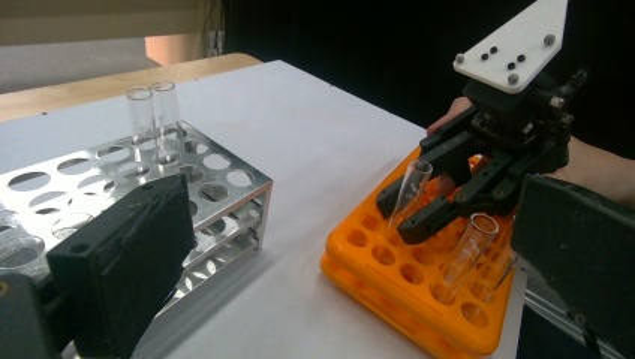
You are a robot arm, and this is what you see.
[request] I want to know how far the surface at [382, 77] is from the surface at [385, 204]. Give it in centimetres.
[reply] 102.8
[request] From this vantage point, how far off is the surface at [430, 78], in centimetres?
[reply] 107.9
[request] Say the depth of the surface at [385, 204]. Give it in centimetres.
[reply] 25.3
[request] If you stretched a string from the surface at [286, 54] straight to the surface at [306, 39], how long would it be, in centimetres?
[reply] 12.9
[request] For this photo, is the surface at [286, 54] or the surface at [382, 77] closer to the camera?
[reply] surface at [382, 77]
[request] How far are the surface at [156, 63] and the surface at [451, 204] from each other, in centimetres?
[reply] 226.4
